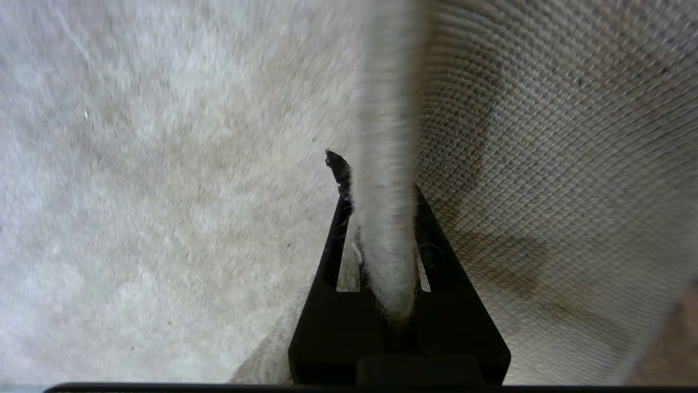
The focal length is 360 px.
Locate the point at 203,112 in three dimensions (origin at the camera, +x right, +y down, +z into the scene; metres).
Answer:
(-0.099, -0.058, 0.234)

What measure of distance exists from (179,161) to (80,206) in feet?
0.424

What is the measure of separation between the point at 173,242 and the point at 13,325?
315mm

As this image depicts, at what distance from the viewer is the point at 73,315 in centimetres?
38.9

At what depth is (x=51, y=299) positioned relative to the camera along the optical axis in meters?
0.385

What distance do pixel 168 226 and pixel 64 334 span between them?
0.260 m

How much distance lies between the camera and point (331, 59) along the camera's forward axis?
0.640 feet

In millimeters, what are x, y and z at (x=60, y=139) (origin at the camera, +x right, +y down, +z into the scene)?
(-231, -48, 275)

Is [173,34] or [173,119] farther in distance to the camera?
[173,119]

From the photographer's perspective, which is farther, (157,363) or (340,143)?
(157,363)

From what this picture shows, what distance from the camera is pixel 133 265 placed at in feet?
1.078

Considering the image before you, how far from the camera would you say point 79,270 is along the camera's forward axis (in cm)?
35.2

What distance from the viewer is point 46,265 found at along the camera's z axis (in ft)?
1.180

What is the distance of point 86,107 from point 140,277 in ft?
0.534

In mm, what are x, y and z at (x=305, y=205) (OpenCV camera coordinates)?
(-33, 4, 249)

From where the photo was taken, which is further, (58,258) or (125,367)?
(125,367)

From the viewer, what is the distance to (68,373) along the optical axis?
447 mm

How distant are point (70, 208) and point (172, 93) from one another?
0.176 meters

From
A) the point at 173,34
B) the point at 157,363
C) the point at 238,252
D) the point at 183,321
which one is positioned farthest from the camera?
the point at 157,363

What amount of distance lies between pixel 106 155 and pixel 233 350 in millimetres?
211

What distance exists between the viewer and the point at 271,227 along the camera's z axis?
0.267 metres

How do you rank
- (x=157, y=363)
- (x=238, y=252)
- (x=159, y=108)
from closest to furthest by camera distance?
(x=159, y=108) → (x=238, y=252) → (x=157, y=363)

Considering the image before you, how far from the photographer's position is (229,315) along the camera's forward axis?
32.5 centimetres
